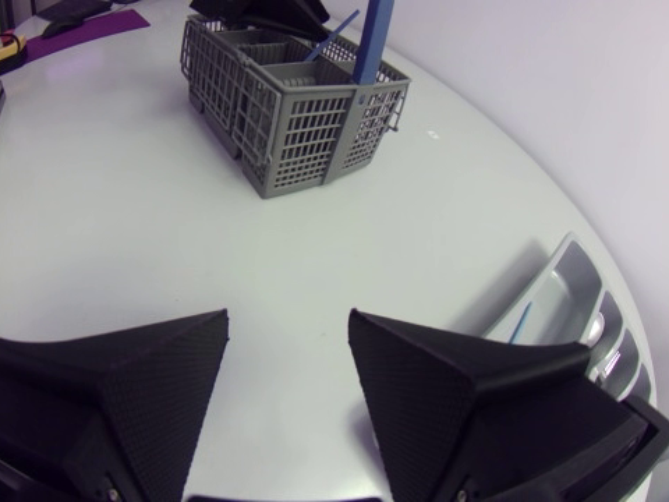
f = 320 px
Prompt: What distance is the spot at pixel column 66, row 329 from the camera at?
Response: 164 millimetres.

Prompt: Work out how far the spot at pixel column 251, row 187 is from the basket at column 291, row 119.
Response: 92 millimetres.

Prompt: Where along the depth axis is the basket at column 291, row 119, counting from the camera?
Response: 223 millimetres.

Prompt: Which is nearest the camera out of the spot at pixel column 151, row 56 and the spot at pixel column 450, row 299?
Response: The spot at pixel column 450, row 299.

Prompt: What's the camera's distance to the spot at pixel column 421, row 407?
Response: 68 millimetres.

Prompt: How far does the spot at pixel column 251, row 187 lie from the point of view of this shot?
Response: 292 millimetres.

